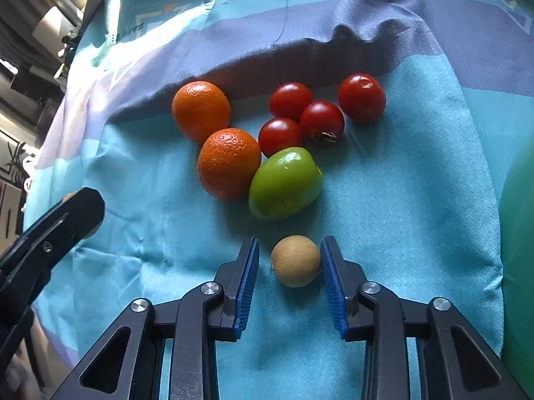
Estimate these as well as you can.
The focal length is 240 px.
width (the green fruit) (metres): 0.041
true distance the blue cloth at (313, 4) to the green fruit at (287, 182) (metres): 0.222
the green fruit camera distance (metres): 0.118
